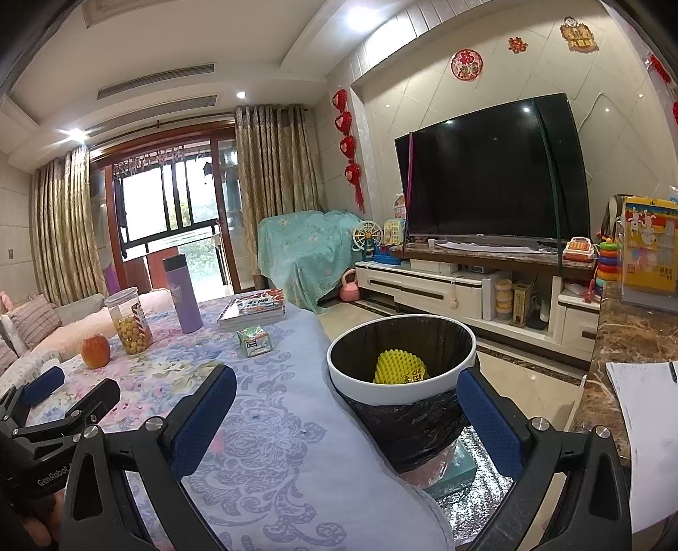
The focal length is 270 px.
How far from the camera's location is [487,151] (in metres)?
1.064

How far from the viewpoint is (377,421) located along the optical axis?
241mm

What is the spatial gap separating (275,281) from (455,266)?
1431mm

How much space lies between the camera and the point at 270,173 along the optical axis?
96.23 inches

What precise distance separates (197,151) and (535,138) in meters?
3.227

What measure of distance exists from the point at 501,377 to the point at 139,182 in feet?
12.999

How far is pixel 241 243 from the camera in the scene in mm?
2573

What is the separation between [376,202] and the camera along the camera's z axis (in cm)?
205.4

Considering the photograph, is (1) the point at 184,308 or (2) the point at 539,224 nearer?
(1) the point at 184,308

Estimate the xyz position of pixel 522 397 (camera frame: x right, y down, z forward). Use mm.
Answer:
(645, 418, 698)

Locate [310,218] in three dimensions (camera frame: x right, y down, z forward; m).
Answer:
(-0.248, -0.502, 2.312)

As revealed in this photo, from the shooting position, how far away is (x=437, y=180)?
1.381 metres

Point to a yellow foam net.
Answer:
(399,366)

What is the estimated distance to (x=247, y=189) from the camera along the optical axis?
2.355m

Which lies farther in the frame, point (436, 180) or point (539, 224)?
point (436, 180)

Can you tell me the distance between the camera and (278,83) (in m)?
1.980

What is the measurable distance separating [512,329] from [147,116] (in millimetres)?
3092

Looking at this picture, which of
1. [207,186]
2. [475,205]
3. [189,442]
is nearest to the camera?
[189,442]
